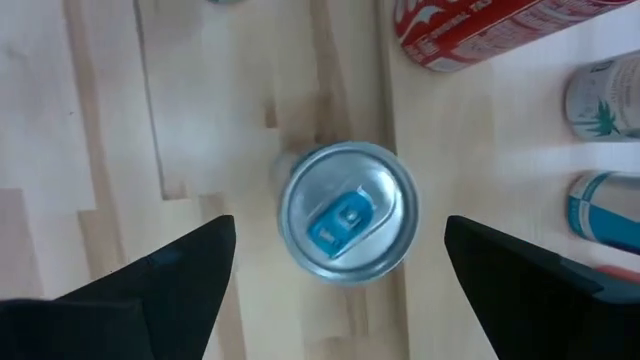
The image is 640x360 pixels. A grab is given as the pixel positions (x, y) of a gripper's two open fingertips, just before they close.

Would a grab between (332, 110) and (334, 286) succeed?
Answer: Yes

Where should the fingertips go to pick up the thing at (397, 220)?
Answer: [[283, 267], [384, 133]]

